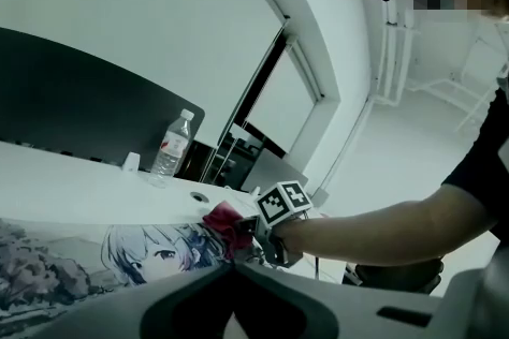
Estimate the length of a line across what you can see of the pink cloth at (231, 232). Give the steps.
True size ≈ 12.3 cm
Edges: (215, 207), (241, 248)
Apparent size = √((241 - 215)² + (248 - 207)²) = 49 px
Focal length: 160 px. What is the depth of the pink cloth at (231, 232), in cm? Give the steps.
Depth = focal length · true size / apparent size = 160 · 12.3 / 49 = 40.2 cm
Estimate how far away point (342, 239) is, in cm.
22.7
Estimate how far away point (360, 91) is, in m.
1.55
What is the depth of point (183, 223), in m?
0.35
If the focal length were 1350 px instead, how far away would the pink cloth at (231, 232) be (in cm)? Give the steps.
Depth = focal length · true size / apparent size = 1350 · 12.3 / 49 = 338.9 cm
